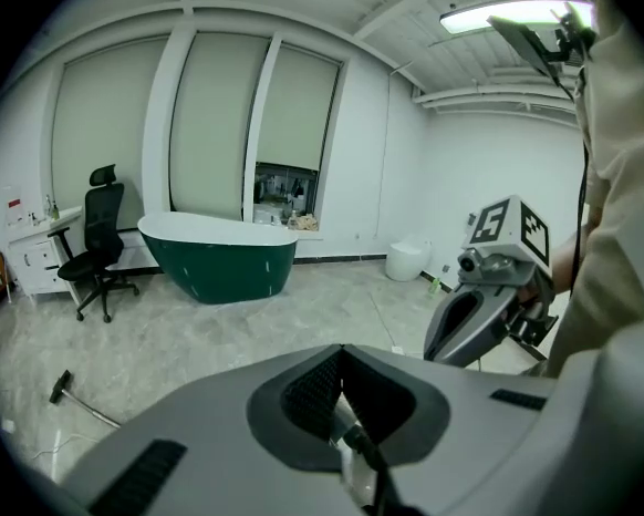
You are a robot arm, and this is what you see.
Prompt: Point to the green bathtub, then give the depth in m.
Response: (219, 253), 1.0 m

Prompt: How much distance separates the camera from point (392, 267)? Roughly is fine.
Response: roughly 2.1 m

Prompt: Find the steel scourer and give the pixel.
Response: steel scourer not found

